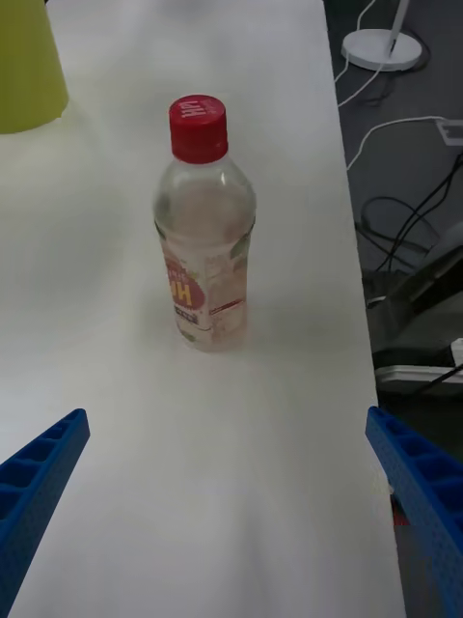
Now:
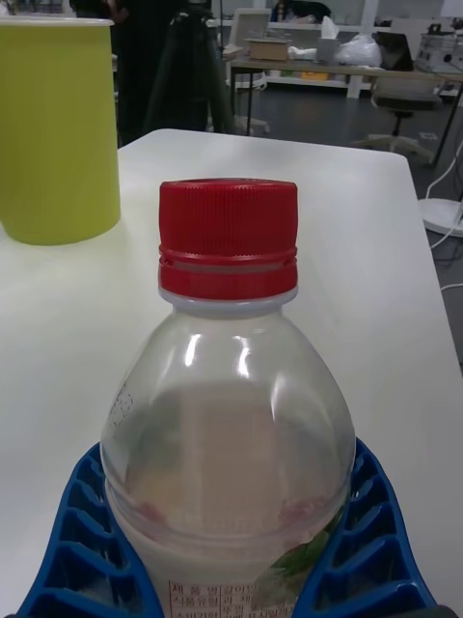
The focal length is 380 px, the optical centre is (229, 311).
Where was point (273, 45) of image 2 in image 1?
out of view
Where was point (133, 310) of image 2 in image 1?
[111, 175]
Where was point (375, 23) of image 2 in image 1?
out of view
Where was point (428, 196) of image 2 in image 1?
[359, 27]
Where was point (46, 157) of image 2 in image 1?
out of view
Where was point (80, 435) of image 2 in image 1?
[106, 257]
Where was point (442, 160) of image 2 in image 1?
out of view
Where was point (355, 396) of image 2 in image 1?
[278, 207]
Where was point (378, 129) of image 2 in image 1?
out of view
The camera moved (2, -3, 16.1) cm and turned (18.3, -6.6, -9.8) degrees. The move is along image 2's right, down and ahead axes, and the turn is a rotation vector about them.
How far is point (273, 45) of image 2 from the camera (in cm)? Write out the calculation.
Same point in image 1: out of view, so can't triangulate
Depth by eye ≈ 239.1 cm
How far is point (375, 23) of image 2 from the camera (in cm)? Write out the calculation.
Same point in image 1: out of view, so can't triangulate
Depth by eye ≈ 393.6 cm
